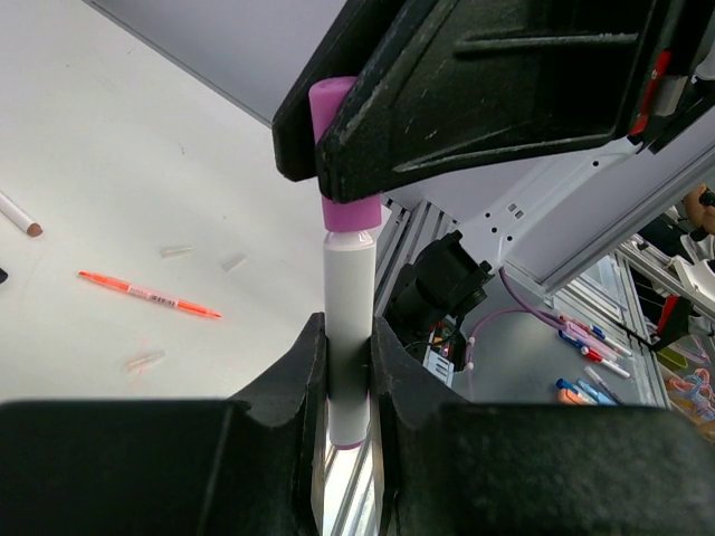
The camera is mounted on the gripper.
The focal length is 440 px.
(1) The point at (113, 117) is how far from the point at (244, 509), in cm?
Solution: 65.1 centimetres
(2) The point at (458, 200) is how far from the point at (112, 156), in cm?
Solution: 56.7 centimetres
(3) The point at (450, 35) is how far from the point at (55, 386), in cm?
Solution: 39.9 centimetres
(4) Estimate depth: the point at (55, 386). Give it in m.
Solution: 0.348 metres
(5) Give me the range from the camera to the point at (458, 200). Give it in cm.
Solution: 81.6 centimetres
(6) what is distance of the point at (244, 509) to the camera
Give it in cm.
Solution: 4.6 centimetres
